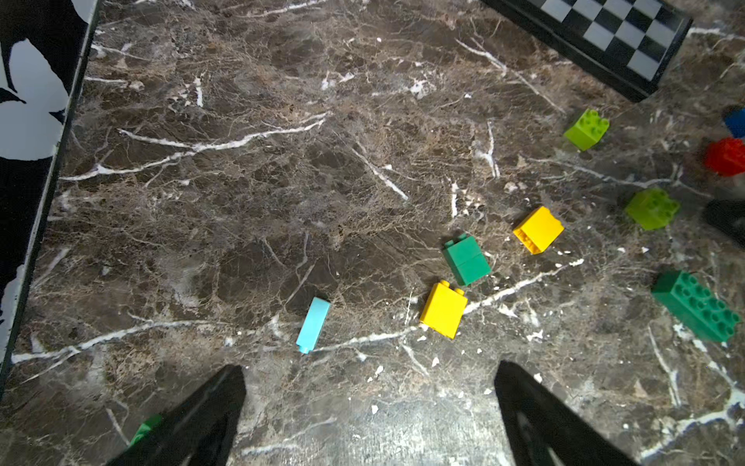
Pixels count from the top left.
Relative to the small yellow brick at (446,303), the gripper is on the left.
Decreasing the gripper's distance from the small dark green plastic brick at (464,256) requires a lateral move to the right.
